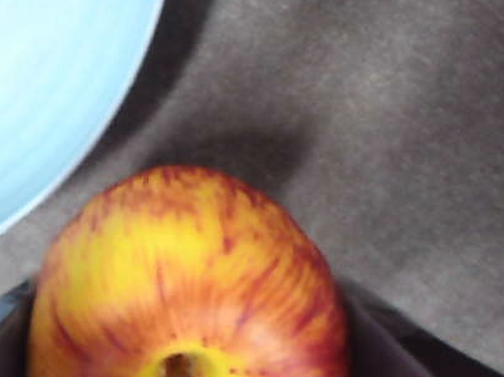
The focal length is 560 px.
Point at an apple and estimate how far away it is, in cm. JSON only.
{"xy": [187, 319], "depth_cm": 9.6}
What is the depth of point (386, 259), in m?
0.16
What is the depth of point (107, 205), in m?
0.11
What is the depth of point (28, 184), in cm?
14.1
